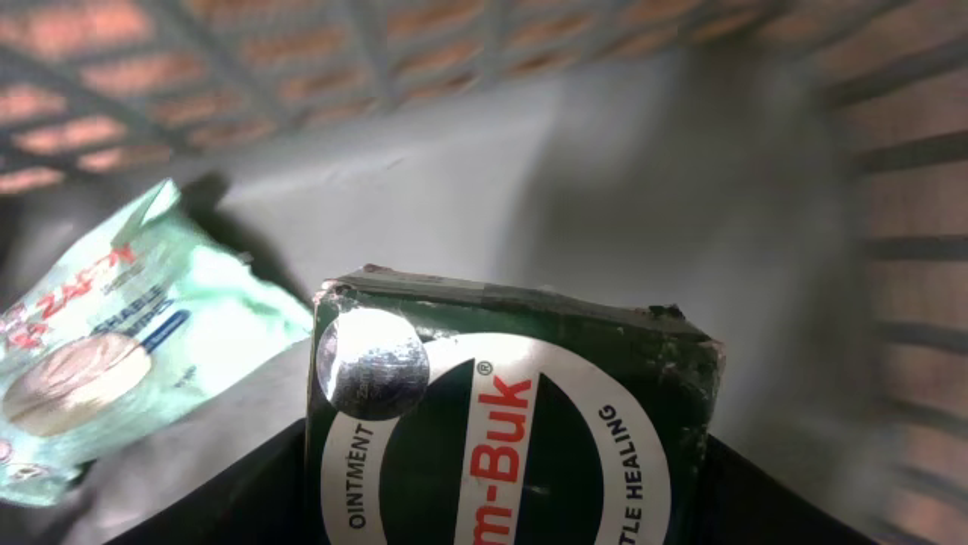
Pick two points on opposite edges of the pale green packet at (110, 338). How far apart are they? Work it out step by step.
Physical size ≈ 6.7 cm
Edges: (59, 260), (166, 423)
Apparent size = √((166 - 59)² + (423 - 260)²) = 195 px
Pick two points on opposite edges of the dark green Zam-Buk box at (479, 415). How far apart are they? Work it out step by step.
Physical size ≈ 5.9 cm
Edges: (309, 401), (704, 434)
Apparent size = √((704 - 309)² + (434 - 401)²) = 396 px
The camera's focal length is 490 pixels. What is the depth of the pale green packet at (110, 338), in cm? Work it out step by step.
Depth = focal length · physical size / apparent size = 490 · 6.7 / 195 = 16.8 cm
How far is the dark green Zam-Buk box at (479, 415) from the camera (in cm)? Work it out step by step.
Depth = focal length · physical size / apparent size = 490 · 5.9 / 396 = 7.3 cm
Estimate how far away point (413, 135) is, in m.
0.20
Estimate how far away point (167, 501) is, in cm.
19.8
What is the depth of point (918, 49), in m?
0.16
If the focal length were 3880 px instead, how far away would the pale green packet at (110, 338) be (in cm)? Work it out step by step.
Depth = focal length · physical size / apparent size = 3880 · 6.7 / 195 = 133.3 cm
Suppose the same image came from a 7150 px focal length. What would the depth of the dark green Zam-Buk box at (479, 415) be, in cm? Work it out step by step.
Depth = focal length · physical size / apparent size = 7150 · 5.9 / 396 = 106.5 cm
